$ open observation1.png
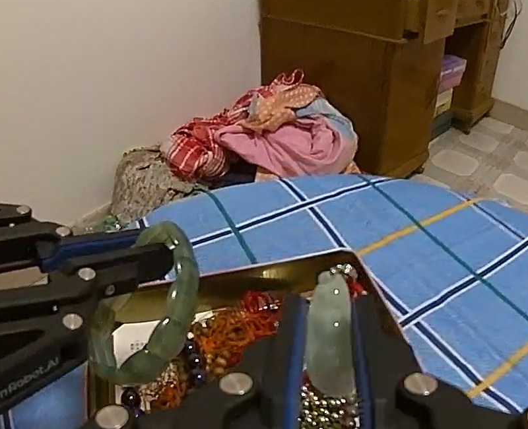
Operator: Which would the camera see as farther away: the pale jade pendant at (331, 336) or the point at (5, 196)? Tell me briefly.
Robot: The point at (5, 196) is deeper.
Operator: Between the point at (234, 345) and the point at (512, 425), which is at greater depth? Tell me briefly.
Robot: The point at (234, 345) sits farther back.
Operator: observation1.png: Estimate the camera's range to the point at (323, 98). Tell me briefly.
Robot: The camera is 127.6 cm from the point at (323, 98).
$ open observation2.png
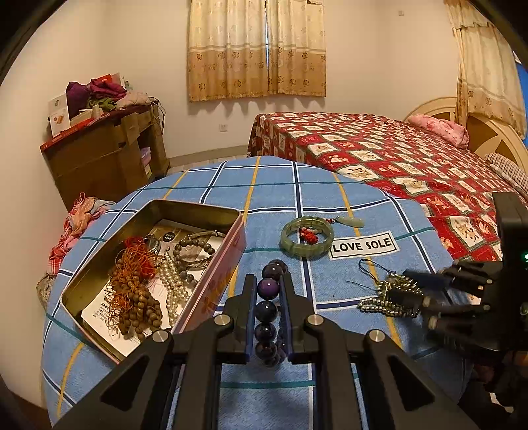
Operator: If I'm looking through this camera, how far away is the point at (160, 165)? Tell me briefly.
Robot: It's roughly 169.6 cm from the lens.
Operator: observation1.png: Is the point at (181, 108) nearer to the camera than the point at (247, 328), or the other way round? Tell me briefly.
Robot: Going with the point at (247, 328).
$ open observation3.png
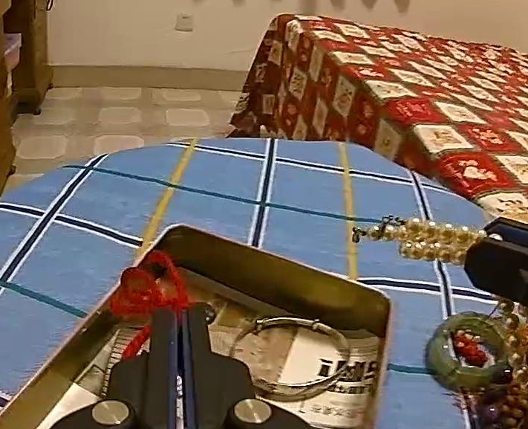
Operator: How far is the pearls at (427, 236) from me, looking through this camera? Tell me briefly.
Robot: 16.5 cm.
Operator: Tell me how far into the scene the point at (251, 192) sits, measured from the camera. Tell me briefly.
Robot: 40.3 cm from the camera.
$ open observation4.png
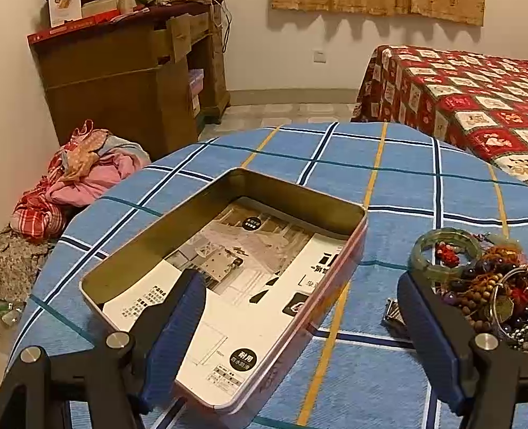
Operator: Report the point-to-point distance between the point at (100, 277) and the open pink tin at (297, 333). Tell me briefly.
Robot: Around 15.6 cm.
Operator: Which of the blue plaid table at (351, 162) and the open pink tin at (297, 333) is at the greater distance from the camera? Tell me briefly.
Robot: My answer is the blue plaid table.
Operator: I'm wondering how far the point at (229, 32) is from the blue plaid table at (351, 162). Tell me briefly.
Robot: Straight line: 198.3 cm.
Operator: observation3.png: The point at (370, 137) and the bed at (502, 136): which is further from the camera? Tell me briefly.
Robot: The point at (370, 137) sits farther back.
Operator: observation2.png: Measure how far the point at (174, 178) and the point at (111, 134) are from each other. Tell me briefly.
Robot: Roughly 81.0 cm in a straight line.
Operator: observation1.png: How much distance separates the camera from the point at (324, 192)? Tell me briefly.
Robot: Somewhere near 41.1 cm.
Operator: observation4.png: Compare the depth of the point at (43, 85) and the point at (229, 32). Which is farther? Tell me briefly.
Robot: The point at (229, 32), by depth.
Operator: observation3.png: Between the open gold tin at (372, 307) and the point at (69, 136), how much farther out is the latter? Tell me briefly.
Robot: The point at (69, 136) is farther by 139.7 cm.
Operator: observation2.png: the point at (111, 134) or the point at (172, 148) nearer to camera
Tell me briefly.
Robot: Should be the point at (111, 134).
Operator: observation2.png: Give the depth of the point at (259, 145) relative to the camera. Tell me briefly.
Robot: Maybe 128.2 cm.
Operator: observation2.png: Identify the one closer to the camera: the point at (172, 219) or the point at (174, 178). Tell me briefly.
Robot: Should be the point at (172, 219).
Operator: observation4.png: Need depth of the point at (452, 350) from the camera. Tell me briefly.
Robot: 6.6 cm, roughly.
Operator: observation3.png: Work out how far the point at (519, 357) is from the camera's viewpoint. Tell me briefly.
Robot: About 26.3 cm from the camera.
